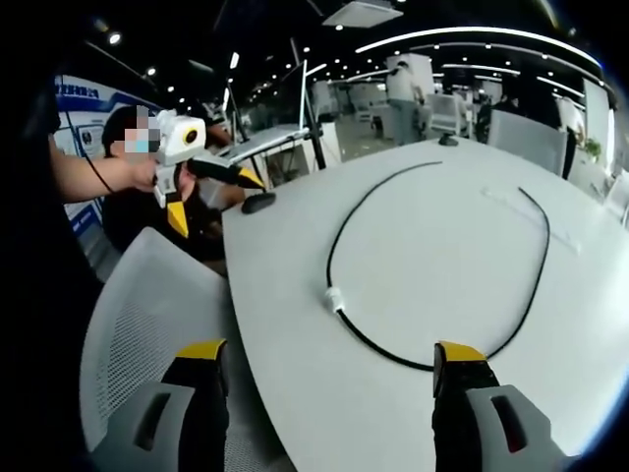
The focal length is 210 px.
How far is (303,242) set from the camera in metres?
0.379

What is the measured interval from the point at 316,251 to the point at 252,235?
171mm

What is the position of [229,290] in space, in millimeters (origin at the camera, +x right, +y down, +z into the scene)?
(-176, 87, 353)

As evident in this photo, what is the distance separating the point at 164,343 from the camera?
0.586ft

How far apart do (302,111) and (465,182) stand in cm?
51.2

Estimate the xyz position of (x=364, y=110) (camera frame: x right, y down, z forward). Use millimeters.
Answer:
(912, -3023, 3956)

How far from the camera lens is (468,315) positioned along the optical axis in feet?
0.649

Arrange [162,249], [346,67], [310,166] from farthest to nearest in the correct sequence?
[346,67], [310,166], [162,249]

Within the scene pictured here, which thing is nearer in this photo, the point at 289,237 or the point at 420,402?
the point at 420,402

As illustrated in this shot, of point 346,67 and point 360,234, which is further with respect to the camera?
point 346,67

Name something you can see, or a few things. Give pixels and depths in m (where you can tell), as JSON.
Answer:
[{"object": "gland", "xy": [335, 298], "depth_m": 0.246}, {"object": "grey mesh chair", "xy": [147, 325]}]

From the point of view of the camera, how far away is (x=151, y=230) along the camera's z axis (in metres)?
0.255

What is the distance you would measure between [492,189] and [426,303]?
422 millimetres

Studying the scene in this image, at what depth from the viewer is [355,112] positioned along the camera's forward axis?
4.050 metres

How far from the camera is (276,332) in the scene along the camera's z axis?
0.242m

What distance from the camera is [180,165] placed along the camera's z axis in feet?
0.798

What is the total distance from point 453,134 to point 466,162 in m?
2.291

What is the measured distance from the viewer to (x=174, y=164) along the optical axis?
23.0 centimetres
